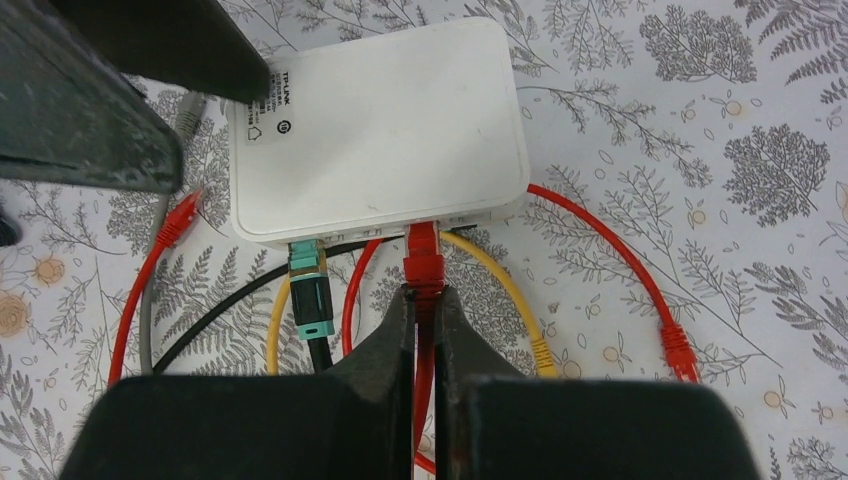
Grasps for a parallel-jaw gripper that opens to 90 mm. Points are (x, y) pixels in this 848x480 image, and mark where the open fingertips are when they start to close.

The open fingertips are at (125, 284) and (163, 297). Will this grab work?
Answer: Yes

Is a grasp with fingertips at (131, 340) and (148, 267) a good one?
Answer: No

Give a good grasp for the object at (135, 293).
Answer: [[128, 279], [164, 292]]

